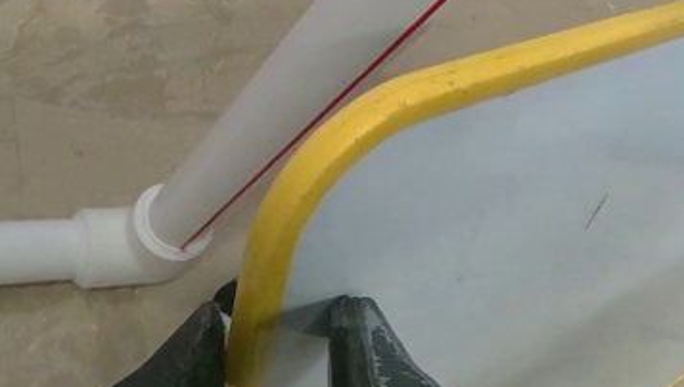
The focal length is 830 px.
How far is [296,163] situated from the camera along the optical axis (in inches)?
4.93

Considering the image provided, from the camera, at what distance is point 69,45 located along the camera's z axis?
1.293ft

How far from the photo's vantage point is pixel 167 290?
0.370 metres

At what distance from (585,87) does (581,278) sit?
84 millimetres

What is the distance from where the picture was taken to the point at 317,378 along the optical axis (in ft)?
0.545

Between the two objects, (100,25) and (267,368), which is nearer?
(267,368)

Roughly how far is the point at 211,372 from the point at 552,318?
0.144m

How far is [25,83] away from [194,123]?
81 mm

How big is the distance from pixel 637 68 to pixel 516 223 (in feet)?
0.135

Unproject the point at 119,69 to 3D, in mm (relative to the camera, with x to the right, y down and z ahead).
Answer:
(-109, -61, 402)

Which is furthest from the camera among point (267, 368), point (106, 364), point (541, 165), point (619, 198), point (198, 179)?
point (106, 364)

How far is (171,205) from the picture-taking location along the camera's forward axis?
307 mm

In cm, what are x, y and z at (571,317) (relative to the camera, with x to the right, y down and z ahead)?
(6.9, 3.7, 24.7)

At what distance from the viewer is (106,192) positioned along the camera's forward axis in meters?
0.374

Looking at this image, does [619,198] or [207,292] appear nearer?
[619,198]

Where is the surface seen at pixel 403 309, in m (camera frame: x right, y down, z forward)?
(0.012, 0.024, 0.170)

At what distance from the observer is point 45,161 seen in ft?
1.199

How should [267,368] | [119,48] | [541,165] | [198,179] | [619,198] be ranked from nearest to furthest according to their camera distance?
[267,368] → [541,165] → [619,198] → [198,179] → [119,48]

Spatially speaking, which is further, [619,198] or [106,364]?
[106,364]

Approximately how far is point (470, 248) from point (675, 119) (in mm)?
71

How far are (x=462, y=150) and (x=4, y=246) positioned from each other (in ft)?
0.766

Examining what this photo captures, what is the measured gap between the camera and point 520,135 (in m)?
0.157

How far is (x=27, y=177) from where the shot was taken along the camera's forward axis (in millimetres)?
359
